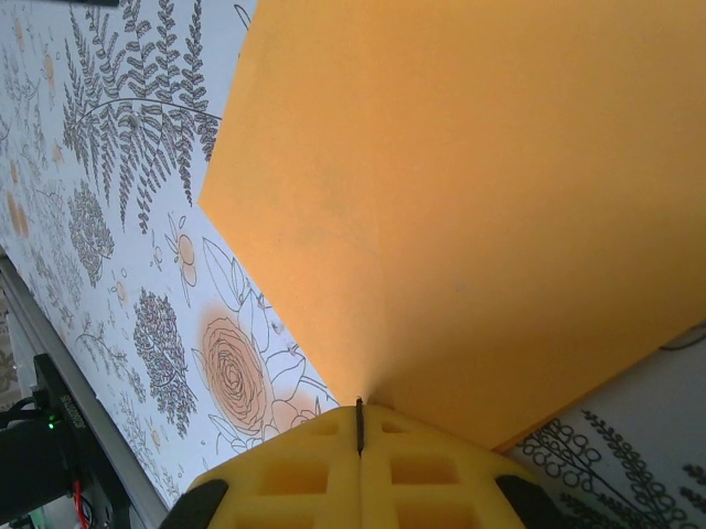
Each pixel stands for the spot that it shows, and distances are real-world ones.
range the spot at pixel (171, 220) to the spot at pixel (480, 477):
13 centimeters
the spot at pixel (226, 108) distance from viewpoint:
11 centimeters
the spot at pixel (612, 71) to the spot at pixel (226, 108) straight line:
9 centimeters
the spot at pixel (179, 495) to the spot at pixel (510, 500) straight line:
19 centimeters
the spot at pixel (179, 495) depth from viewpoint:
20 centimeters
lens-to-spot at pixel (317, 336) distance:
10 centimeters
